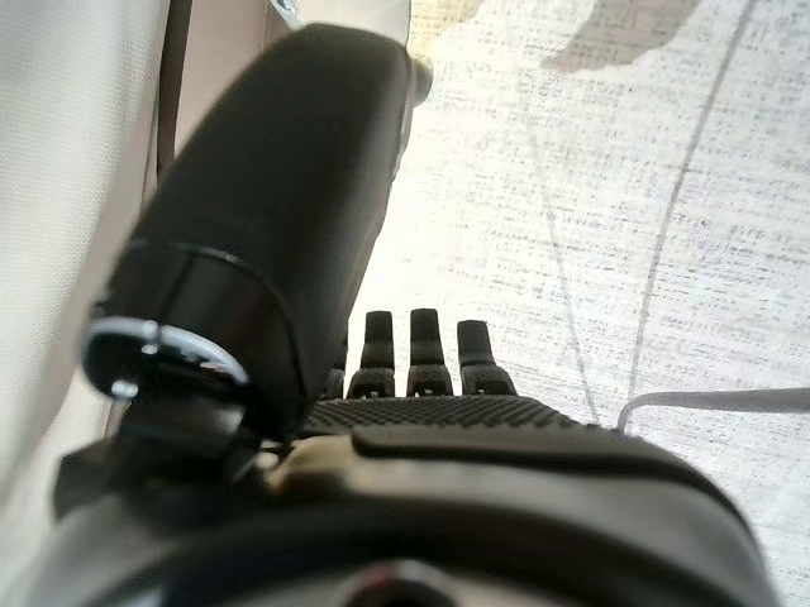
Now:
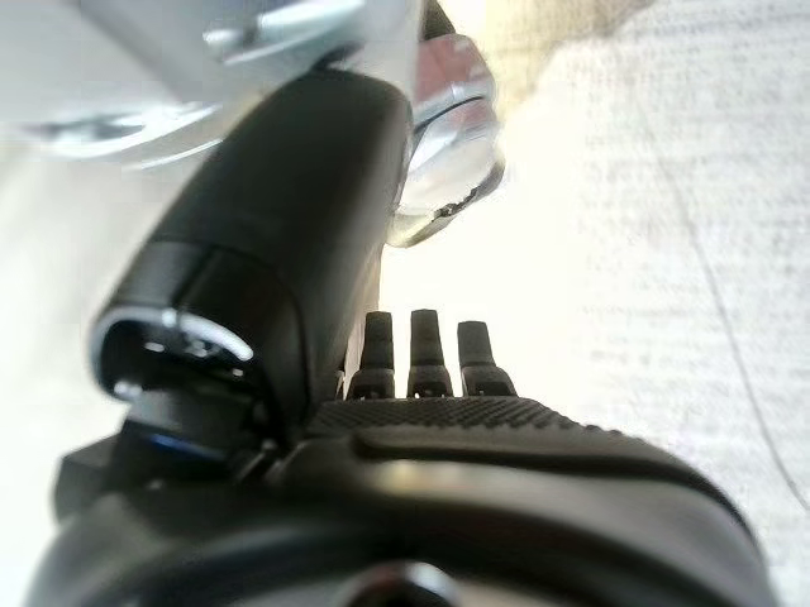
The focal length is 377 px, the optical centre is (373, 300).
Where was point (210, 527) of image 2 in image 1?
on the gripper
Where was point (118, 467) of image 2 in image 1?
on the gripper
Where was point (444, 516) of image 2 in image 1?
on the gripper
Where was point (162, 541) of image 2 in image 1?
on the gripper
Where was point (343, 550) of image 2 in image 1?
on the gripper
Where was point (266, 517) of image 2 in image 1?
on the gripper
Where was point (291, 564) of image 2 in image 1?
on the gripper
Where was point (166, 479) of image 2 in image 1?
on the gripper
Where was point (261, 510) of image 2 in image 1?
on the gripper
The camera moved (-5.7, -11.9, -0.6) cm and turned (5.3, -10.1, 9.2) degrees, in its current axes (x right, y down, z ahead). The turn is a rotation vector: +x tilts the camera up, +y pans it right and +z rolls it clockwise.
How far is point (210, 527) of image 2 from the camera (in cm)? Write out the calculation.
Match in image 1: it moves with the camera, so can't triangulate
Estimated depth ≈ 4.6 cm
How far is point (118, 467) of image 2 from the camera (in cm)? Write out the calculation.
Match in image 1: it moves with the camera, so can't triangulate
Estimated depth ≈ 5.3 cm
